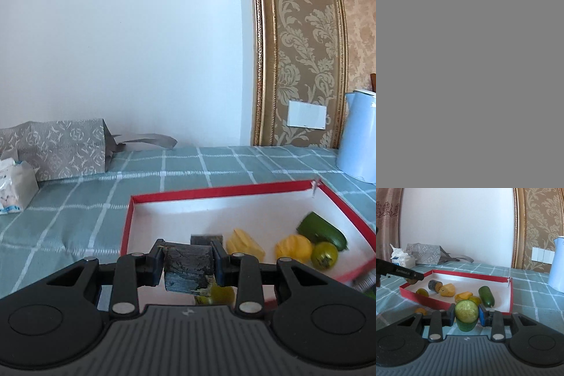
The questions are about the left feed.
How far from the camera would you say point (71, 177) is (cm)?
43.7 centimeters.
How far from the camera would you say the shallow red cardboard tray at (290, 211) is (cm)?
31.4 centimeters.
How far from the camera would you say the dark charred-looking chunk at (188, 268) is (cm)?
12.1 centimeters.
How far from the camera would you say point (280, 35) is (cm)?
52.0 centimeters.
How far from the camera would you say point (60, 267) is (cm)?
21.9 centimeters.
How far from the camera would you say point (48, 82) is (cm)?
58.7 centimeters.
